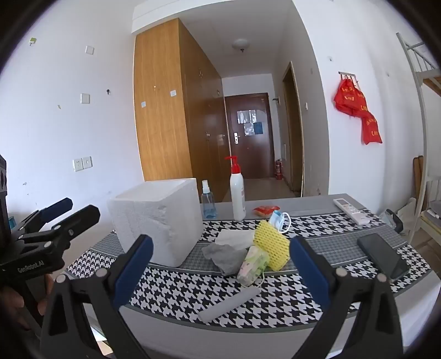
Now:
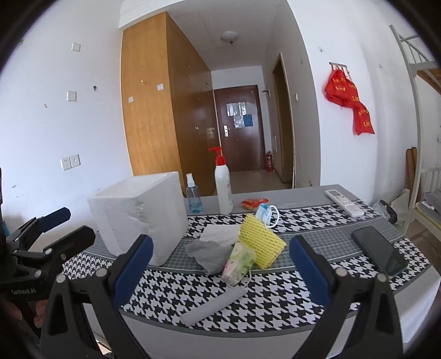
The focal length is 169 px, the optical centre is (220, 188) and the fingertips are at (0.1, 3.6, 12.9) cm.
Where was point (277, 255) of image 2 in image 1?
[288, 259]
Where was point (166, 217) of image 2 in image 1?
[184, 221]
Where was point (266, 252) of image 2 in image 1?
[278, 255]
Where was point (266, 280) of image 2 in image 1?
[278, 281]
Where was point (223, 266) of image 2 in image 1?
[238, 268]
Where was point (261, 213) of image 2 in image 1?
[274, 220]
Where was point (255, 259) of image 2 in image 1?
[268, 262]
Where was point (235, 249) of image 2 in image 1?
[250, 252]
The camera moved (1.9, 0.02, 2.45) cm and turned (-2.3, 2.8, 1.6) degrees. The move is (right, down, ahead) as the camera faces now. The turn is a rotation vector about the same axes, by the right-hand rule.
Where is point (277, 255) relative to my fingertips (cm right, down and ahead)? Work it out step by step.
In image 1: (288, 259)
Lens distortion: too large to triangulate
Estimated depth ≈ 28.0 cm
Right of the camera ≈ 10.3 cm
Down from the camera ≈ 12.4 cm
From the fingertips = (right, down, depth) - fingertips = (10.3, 12.4, 28.0) - (0.1, 3.6, 12.9) = (10.2, 8.8, 15.1) cm
Between the fingers? no
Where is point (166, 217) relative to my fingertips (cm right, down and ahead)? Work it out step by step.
In image 1: (184, 221)
Lens distortion: too large to triangulate
Estimated depth ≈ 34.8 cm
Right of the camera ≈ -11.7 cm
Down from the camera ≈ 6.3 cm
From the fingertips = (right, down, depth) - fingertips = (-11.7, 6.3, 34.8) - (0.1, 3.6, 12.9) = (-11.8, 2.7, 21.9) cm
Between the fingers? no
